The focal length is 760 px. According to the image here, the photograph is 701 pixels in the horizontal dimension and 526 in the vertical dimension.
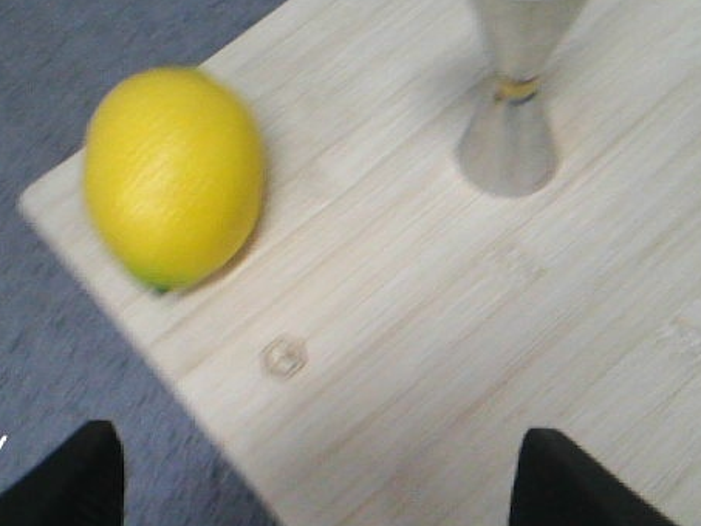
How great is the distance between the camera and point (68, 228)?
31.8cm

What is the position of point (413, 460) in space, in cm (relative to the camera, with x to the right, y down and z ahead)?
(2.2, 6.9, 26.8)

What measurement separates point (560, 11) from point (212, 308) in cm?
16.4

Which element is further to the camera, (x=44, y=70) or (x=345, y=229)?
(x=44, y=70)

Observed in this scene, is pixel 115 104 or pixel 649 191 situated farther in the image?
pixel 649 191

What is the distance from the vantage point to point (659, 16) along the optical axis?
339mm

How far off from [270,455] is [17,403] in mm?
113

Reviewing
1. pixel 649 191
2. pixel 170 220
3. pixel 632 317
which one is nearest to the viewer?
pixel 170 220

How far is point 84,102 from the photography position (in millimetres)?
370

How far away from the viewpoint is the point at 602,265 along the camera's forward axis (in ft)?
0.960

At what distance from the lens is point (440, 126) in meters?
0.326

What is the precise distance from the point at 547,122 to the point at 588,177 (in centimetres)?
3.3

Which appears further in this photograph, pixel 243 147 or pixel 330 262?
pixel 330 262

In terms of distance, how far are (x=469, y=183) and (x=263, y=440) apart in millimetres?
131

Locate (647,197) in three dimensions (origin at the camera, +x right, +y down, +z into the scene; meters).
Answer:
(0.115, -0.026, 0.303)

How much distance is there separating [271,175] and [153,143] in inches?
2.90

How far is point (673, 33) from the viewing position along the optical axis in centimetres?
33.5

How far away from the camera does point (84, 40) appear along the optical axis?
1.268 feet

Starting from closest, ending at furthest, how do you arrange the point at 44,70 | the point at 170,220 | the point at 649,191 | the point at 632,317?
the point at 170,220 → the point at 632,317 → the point at 649,191 → the point at 44,70

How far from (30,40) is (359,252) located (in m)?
0.219

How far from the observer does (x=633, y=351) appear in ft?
0.912

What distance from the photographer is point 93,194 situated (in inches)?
10.42

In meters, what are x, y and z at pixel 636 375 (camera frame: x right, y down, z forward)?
(0.101, 0.040, 0.275)
